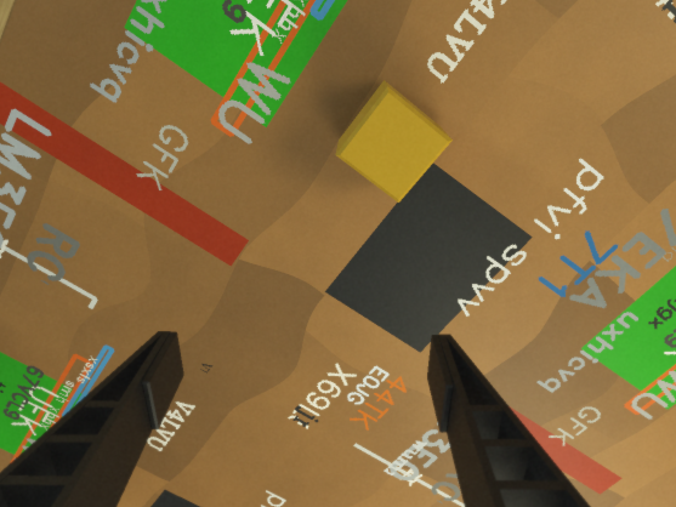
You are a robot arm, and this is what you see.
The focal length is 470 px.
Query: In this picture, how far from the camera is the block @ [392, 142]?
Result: Approximately 18.6 centimetres.
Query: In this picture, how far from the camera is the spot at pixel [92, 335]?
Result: Approximately 27.3 centimetres.
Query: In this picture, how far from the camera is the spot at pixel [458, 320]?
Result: Approximately 25.8 centimetres.
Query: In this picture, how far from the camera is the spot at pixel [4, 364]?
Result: Approximately 28.5 centimetres.
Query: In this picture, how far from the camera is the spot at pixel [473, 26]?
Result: Approximately 19.6 centimetres.
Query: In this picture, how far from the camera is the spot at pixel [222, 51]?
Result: Approximately 20.5 centimetres.
